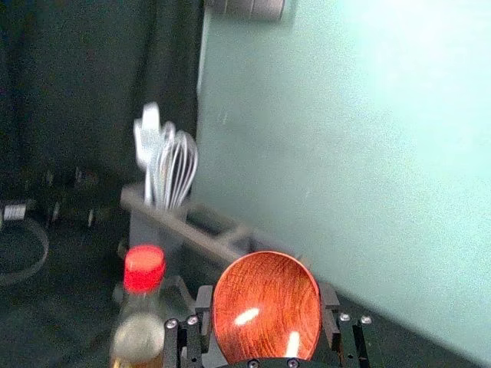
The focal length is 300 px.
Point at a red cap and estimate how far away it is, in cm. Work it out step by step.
Pixel: (143, 261)
Edge pixels: (125, 269), (164, 269)
Size in the image = 164 - 125 = 39 px
Physical size: about 2.9 cm
Depth = focal length * physical size / size in the image = 300 * 2.9 / 39 = 22.3 cm
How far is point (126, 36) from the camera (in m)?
0.812
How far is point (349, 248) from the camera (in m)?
0.817
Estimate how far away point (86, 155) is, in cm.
88.2
